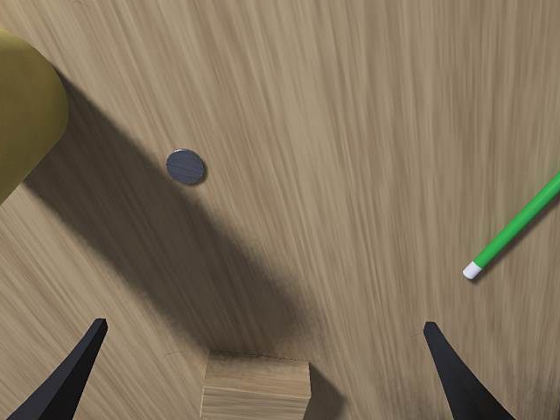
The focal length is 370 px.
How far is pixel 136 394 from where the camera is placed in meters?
0.32

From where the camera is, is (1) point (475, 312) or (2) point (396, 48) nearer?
(2) point (396, 48)

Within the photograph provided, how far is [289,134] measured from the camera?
0.20 metres

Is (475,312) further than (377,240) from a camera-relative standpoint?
Yes

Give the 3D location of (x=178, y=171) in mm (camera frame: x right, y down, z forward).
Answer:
(-57, -22, 209)

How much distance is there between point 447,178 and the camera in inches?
8.45

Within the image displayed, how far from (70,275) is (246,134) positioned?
0.16 metres

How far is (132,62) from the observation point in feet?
0.60

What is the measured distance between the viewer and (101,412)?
32.8cm

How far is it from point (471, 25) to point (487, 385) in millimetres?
279

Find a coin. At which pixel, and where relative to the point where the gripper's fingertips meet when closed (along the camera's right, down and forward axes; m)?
[185, 165], offset (-0.049, -0.059, 0.096)

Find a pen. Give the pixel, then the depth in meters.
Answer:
[535, 206], 0.216 meters

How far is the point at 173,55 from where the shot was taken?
0.18 m

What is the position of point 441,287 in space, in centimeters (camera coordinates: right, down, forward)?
(11.0, 5.3, 25.6)

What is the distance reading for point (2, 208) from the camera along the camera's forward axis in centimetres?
22.3

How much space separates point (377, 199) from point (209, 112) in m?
0.11

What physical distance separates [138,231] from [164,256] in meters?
0.02

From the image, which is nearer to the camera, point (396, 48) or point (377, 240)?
point (396, 48)

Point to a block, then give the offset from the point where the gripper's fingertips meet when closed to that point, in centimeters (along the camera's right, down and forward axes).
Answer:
(255, 388), offset (-1.4, 9.2, 15.3)

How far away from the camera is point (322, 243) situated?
0.24 m
